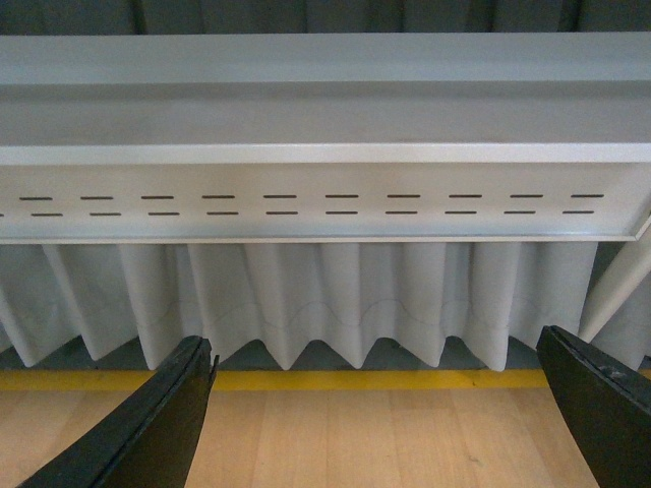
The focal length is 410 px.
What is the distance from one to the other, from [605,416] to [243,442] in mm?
696

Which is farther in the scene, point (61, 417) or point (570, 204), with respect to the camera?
point (61, 417)

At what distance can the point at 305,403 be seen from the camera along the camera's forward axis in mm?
744

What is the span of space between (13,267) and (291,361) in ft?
1.659

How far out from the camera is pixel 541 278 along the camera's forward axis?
0.669m

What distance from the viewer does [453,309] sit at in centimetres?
72.0

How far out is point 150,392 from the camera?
0.077 metres

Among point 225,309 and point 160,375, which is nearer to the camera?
point 160,375

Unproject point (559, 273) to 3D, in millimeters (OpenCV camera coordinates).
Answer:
(374, 40, 643)

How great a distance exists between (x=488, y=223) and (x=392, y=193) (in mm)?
176

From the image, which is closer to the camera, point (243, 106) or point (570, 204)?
point (243, 106)

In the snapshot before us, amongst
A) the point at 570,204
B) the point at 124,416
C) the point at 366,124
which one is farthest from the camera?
the point at 570,204

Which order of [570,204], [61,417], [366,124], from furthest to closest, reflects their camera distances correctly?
[61,417] > [570,204] > [366,124]

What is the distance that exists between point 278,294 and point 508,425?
1.529 ft

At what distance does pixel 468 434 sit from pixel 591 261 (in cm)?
34.9

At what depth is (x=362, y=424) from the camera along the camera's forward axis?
0.709 metres

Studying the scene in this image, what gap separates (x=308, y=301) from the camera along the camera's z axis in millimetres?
690

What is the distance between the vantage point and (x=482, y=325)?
679 millimetres

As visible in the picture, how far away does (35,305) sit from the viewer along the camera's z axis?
69.8 cm

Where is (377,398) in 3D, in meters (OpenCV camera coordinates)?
(0.097, 0.278, 0.754)

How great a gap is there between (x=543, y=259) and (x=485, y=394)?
0.292m

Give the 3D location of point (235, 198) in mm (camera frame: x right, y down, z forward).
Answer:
(-132, -73, 594)

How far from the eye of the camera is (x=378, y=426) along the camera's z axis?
0.703 m
